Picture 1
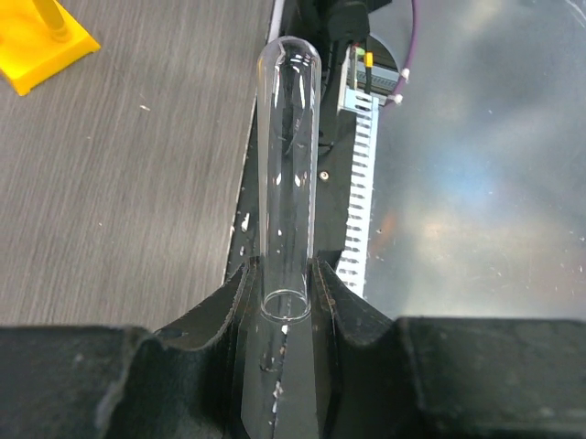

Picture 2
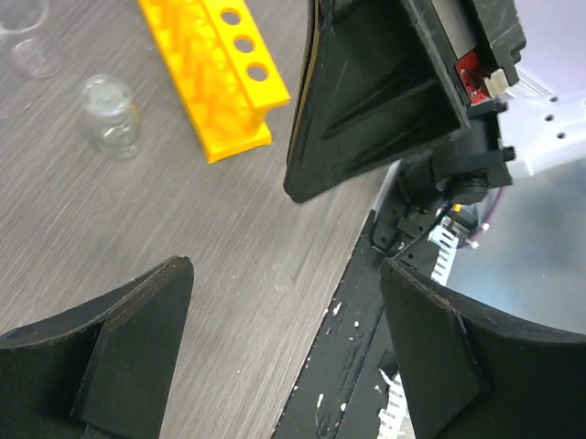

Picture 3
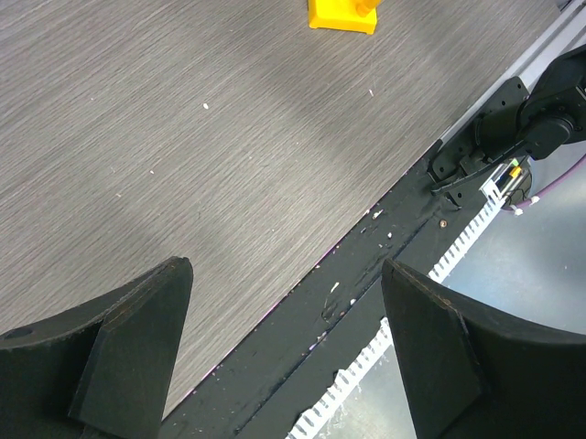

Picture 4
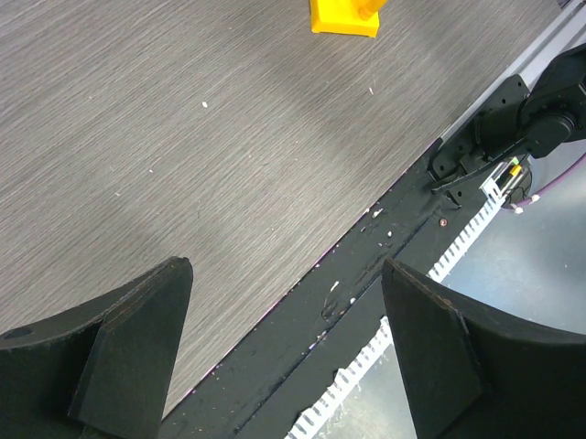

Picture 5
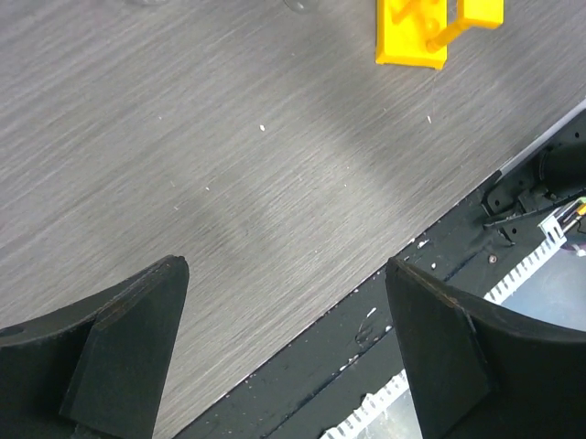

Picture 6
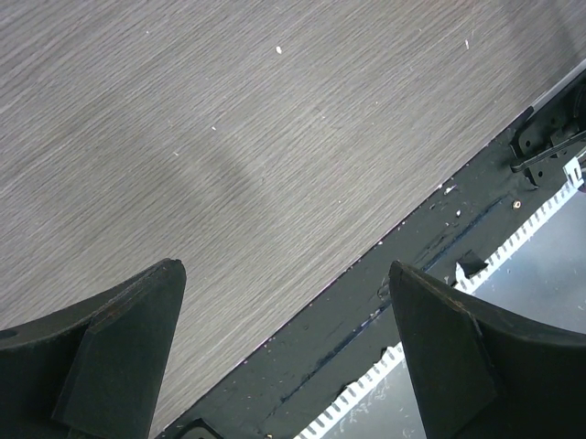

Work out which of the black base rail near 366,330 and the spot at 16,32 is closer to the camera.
the spot at 16,32
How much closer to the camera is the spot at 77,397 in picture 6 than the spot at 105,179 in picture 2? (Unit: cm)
28.5cm
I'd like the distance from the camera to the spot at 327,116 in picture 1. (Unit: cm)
about 35.9cm
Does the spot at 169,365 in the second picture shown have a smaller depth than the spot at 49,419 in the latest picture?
nope
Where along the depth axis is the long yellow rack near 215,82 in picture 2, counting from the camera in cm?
about 40.0cm
